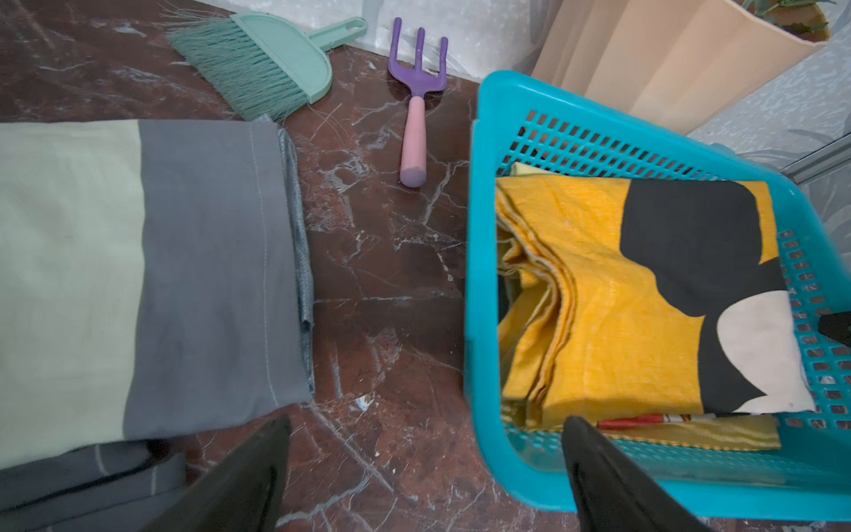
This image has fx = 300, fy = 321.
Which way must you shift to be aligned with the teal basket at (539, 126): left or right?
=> right
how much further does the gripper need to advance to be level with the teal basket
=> ~20.9 cm
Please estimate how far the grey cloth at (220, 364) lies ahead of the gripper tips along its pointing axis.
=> ~7.5 cm
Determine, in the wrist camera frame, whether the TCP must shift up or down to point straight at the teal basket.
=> up
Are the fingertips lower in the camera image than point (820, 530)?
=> no
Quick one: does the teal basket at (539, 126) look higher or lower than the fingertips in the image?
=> higher
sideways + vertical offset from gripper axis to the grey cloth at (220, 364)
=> left 12.5 cm; down 4.6 cm
